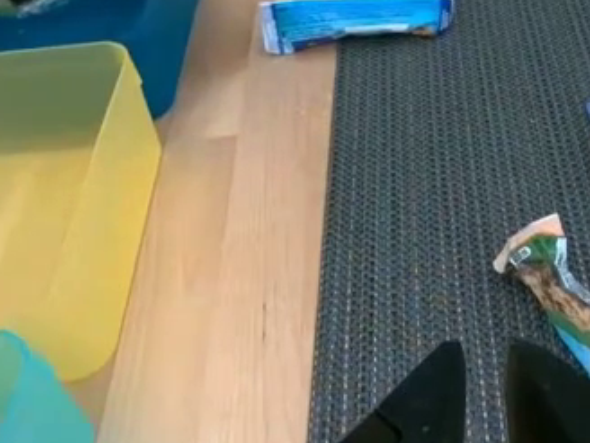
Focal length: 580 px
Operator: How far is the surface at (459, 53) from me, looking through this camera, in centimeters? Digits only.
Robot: 41.5
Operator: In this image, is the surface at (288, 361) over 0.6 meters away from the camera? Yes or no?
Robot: no
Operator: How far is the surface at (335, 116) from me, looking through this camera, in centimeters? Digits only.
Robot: 39.5
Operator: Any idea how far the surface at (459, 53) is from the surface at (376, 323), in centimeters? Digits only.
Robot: 22.7
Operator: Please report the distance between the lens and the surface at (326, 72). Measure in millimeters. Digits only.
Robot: 427
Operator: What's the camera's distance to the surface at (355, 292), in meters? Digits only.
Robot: 0.304
